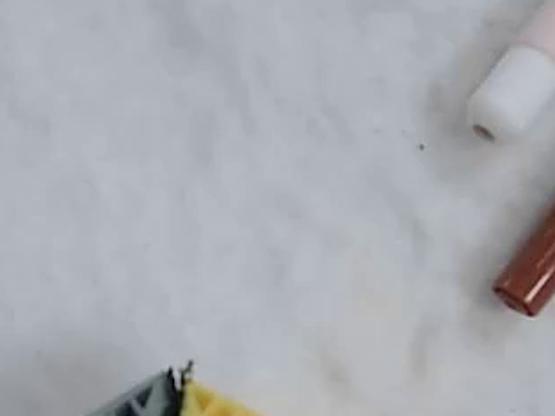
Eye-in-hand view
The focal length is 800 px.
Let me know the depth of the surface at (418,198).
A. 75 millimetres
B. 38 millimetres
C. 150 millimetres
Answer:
C
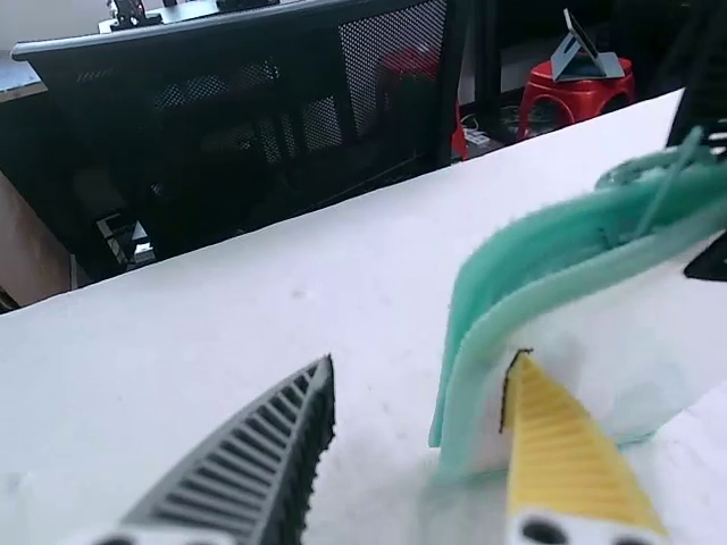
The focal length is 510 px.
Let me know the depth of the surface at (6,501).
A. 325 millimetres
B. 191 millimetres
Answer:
A
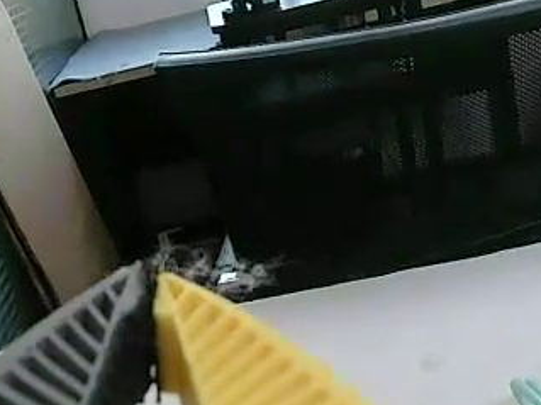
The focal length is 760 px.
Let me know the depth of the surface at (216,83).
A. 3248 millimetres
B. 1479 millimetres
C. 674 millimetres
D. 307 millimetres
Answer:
C
